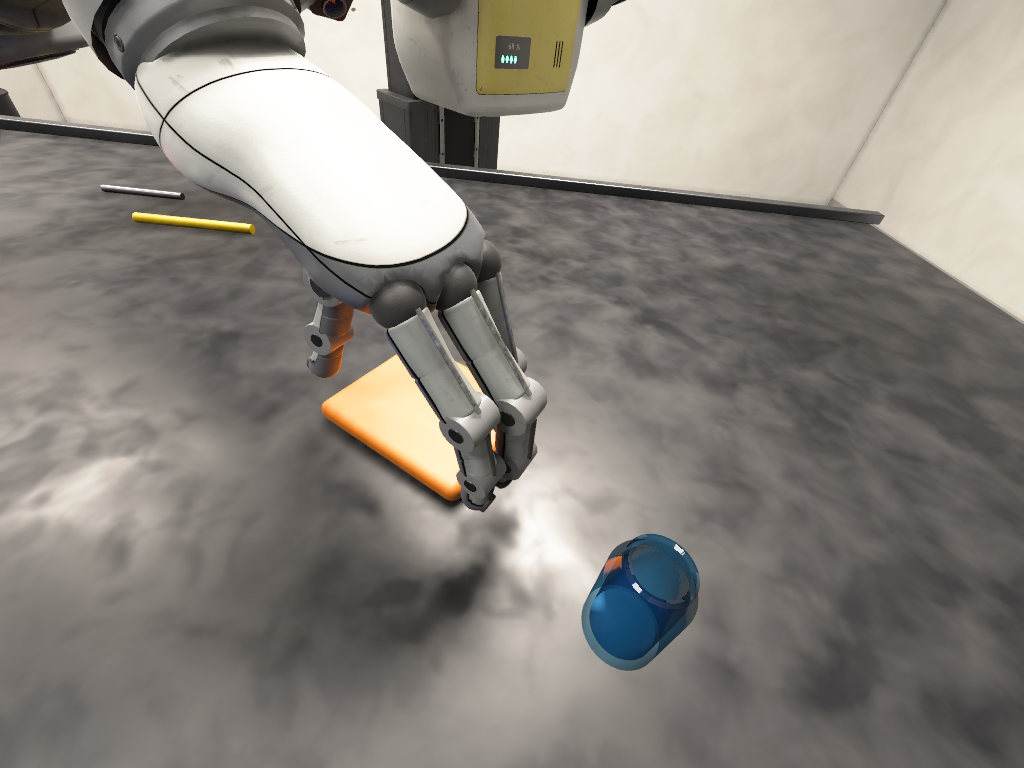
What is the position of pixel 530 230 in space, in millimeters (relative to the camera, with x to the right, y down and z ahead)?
(23, -191, 526)

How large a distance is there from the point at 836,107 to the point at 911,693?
4.377 meters

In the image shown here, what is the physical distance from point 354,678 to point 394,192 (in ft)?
0.610

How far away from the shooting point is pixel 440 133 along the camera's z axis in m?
0.842

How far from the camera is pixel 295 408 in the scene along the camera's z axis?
0.274 m

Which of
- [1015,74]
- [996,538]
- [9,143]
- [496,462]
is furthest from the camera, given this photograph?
[1015,74]

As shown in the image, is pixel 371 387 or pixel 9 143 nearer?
pixel 371 387

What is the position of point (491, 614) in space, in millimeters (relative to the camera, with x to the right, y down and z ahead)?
(-9, 106, 193)

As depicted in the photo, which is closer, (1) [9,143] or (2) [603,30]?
(1) [9,143]

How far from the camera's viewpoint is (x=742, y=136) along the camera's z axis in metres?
3.336

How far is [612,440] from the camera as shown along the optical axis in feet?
0.915

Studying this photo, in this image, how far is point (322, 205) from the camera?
12.5 cm

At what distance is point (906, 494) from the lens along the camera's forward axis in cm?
26.8

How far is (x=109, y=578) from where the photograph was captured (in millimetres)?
190

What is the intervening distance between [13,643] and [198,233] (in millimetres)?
397

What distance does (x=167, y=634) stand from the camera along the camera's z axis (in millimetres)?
176

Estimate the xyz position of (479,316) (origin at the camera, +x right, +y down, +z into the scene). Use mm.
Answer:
(-12, -24, 150)

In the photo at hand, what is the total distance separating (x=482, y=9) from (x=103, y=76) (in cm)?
443.9

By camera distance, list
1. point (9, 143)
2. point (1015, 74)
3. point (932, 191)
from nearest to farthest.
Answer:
point (9, 143)
point (1015, 74)
point (932, 191)

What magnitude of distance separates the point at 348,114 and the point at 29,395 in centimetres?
29.0

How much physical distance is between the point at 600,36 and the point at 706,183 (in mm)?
1408

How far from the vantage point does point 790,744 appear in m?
0.168

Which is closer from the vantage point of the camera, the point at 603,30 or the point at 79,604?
the point at 79,604
